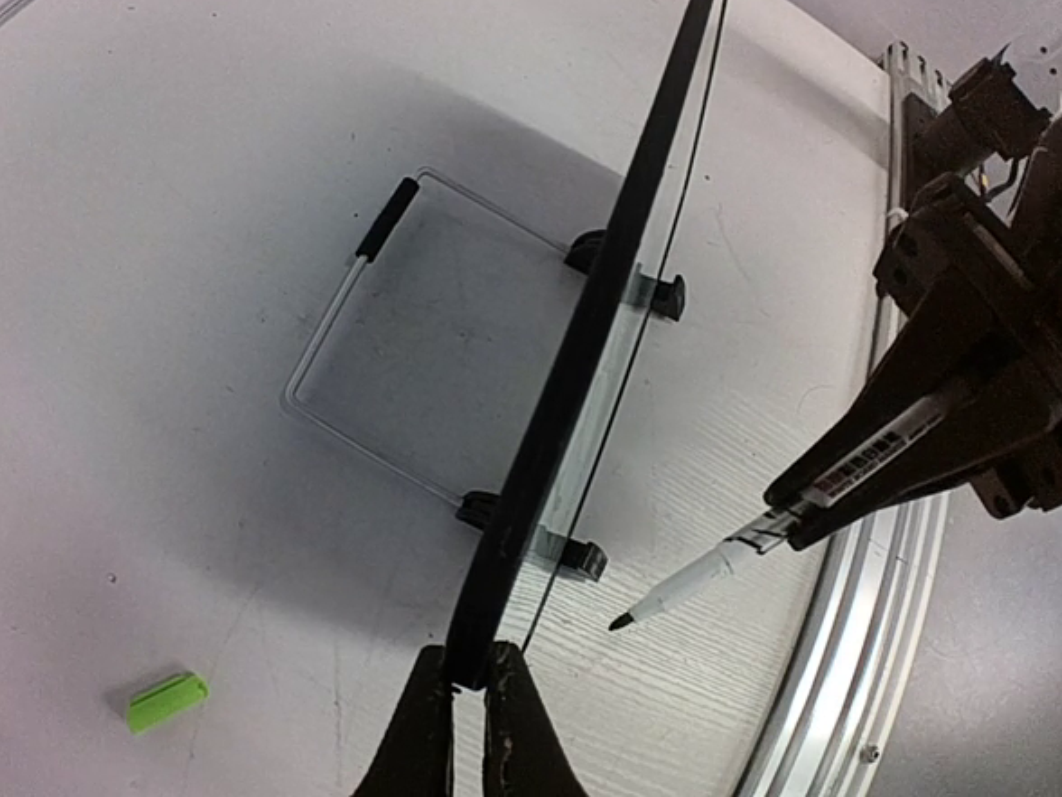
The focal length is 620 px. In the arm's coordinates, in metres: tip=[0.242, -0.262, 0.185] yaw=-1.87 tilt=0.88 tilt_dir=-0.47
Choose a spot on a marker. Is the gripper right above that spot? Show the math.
Marker: pixel (726, 562)
Spot straight below the gripper: (398, 630)
Offset right in the image ≈ 0.076 m
Offset up in the image ≈ 0.018 m
Image right, in the arm's axes = (cos(yaw), sin(yaw)) = (cos(-1.87), sin(-1.87)) = (-0.295, -0.956)
Image up, in the arm's axes = (-sin(yaw), cos(yaw)) = (0.956, -0.295)
Move = offset right × image right + offset up × image up = 0.076 × (-0.295, -0.956) + 0.018 × (0.956, -0.295) = (-0.005, -0.078) m
Goal = tip + move = (0.242, -0.262) + (-0.005, -0.078) = (0.237, -0.340) m
Distance to move = √((-0.005)² + (-0.078)²) = 0.078 m
Lined up (within 0.02 m)? 0.078 ≥ 0.02, so no
